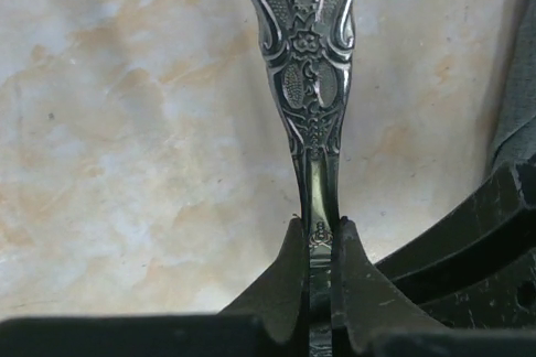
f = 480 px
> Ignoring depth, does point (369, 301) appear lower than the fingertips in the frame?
Yes.
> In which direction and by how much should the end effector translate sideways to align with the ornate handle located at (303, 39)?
0.004 meters to the left, approximately.
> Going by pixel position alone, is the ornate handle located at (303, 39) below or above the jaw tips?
The ornate handle located at (303, 39) appears above the jaw tips in the image.
